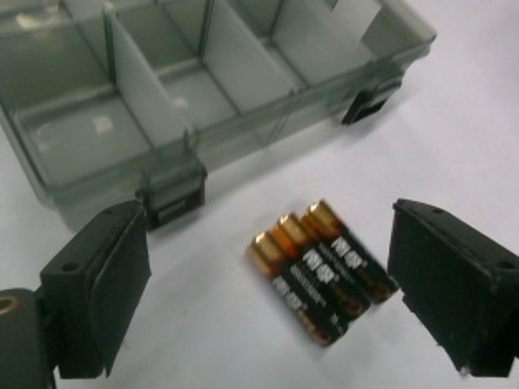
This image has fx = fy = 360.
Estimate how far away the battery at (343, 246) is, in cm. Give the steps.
True span ≈ 4.8 cm
Edge pixels: (310, 208), (388, 297)
Span in pixels = √((388 - 310)² + (297 - 208)²) = 118 px
Distance from the camera = focal length · true span / span in pixels = 360 · 4.8 / 118 = 14.6 cm
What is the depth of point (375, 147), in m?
0.198
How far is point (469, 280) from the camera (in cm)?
6.8
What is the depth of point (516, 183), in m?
0.213
